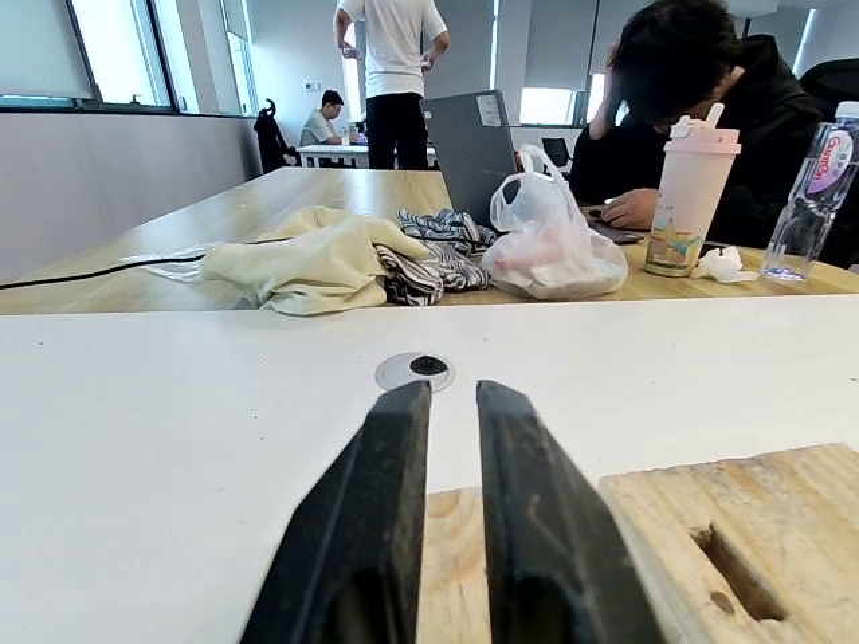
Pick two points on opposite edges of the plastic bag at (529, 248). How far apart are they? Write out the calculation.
Real size ≈ 12.4 cm
Endpoints: (493, 278), (579, 210)
Apparent size = √((579 - 493)² + (278 - 210)²) = 110 px
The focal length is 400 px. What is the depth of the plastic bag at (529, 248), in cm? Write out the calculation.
Distance from the camera = focal length · real size / apparent size = 400 · 12.4 / 110 = 45.1 cm
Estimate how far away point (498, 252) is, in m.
0.47
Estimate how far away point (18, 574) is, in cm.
15.7
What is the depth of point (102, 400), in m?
0.25
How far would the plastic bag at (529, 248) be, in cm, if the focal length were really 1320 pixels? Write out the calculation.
Distance from the camera = focal length · real size / apparent size = 1320 · 12.4 / 110 = 148.8 cm
